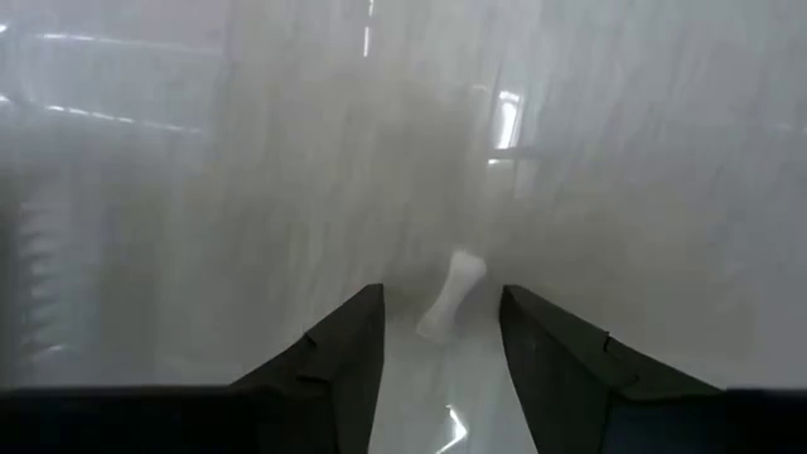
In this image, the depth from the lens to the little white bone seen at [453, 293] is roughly 0.10 meters.
